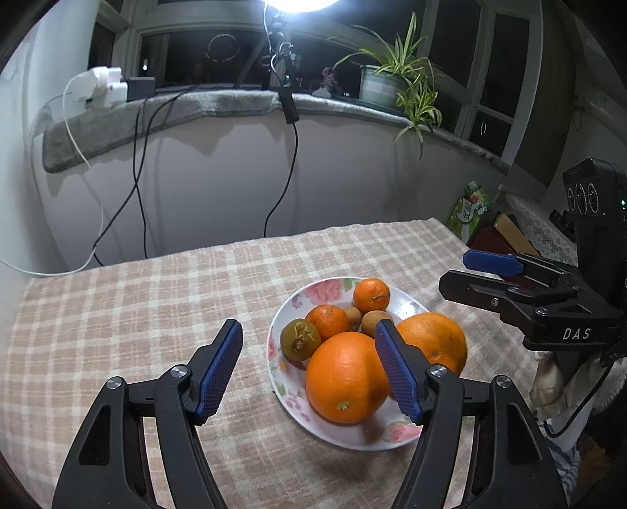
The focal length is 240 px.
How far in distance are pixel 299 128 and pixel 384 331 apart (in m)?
0.397

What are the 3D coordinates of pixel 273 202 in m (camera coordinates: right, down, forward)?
(-0.070, -0.116, 0.474)

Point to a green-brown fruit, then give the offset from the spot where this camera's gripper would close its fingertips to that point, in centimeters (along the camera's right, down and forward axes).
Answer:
(298,339), offset (-0.7, 2.4, 4.2)

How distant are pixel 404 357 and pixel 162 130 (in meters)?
0.414

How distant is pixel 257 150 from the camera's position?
0.387 meters

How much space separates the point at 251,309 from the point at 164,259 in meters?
0.140

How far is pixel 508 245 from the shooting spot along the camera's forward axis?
2.066 ft

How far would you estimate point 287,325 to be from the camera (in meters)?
0.186

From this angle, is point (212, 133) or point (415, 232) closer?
point (212, 133)

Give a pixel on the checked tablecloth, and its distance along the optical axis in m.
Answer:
[137, 305], 0.211 m

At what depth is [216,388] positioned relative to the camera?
0.248ft

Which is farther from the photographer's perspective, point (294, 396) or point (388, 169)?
point (388, 169)

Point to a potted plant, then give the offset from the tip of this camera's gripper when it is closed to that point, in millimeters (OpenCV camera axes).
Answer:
(386, 84), offset (185, -448, 304)

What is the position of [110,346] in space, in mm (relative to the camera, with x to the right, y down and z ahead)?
(-198, 87, 168)

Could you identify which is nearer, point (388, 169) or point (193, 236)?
point (193, 236)

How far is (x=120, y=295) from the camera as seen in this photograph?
21.4 centimetres

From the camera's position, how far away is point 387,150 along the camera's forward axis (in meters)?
0.499

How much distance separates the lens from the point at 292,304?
0.221 metres

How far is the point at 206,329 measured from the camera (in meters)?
0.215

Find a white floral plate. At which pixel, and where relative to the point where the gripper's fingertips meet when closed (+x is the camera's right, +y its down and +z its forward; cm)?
(288, 309), offset (-1.8, 1.1, 8.5)

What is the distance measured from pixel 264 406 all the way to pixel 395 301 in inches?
6.75
